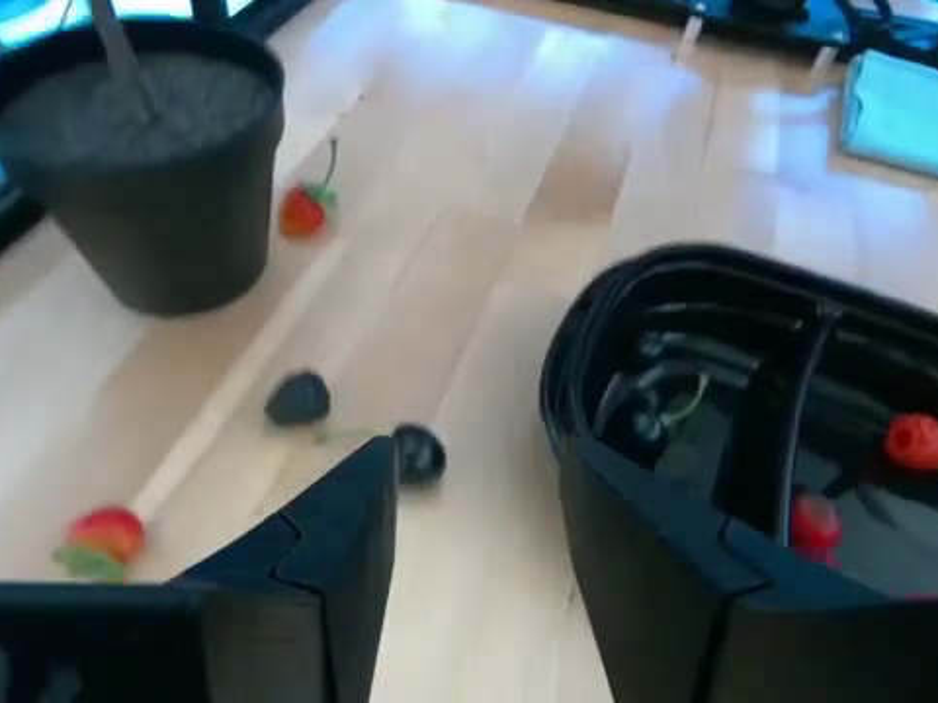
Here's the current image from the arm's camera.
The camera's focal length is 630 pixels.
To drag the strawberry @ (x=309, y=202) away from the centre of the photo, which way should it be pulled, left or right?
left

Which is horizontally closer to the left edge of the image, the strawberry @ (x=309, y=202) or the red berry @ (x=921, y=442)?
the strawberry

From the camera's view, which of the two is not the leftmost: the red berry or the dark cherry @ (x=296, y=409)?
the red berry

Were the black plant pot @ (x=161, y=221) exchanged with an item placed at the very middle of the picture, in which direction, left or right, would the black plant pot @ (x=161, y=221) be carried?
right

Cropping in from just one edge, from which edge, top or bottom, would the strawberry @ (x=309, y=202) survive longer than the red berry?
bottom

